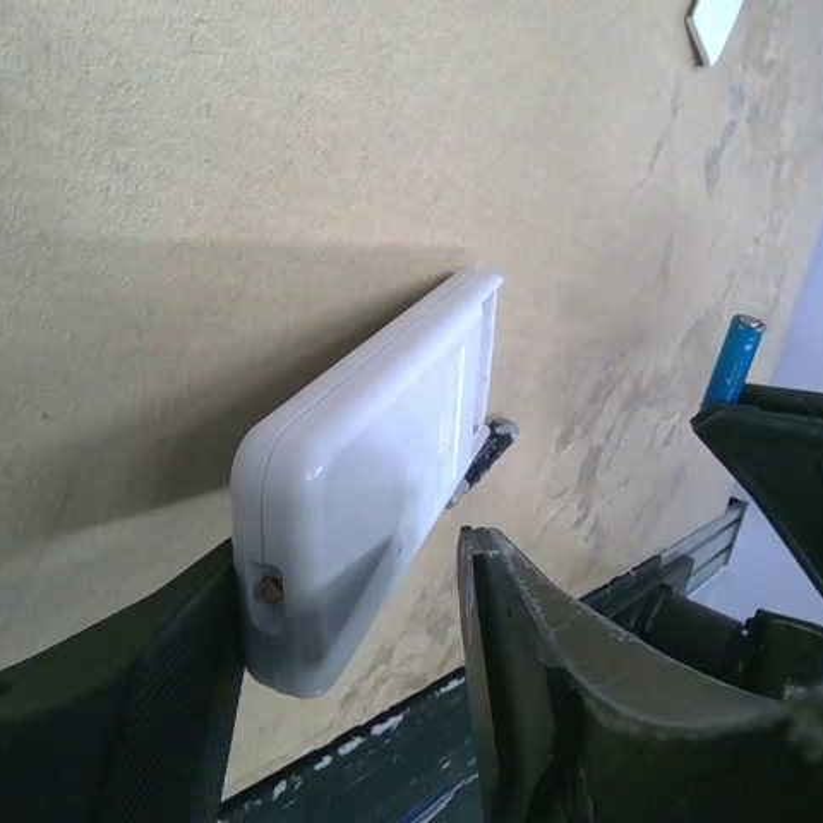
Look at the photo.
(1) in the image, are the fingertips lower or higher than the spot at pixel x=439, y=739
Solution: higher
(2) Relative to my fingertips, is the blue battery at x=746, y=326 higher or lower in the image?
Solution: higher
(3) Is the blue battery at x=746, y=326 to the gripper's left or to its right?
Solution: right
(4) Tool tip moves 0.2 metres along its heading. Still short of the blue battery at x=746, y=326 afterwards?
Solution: no
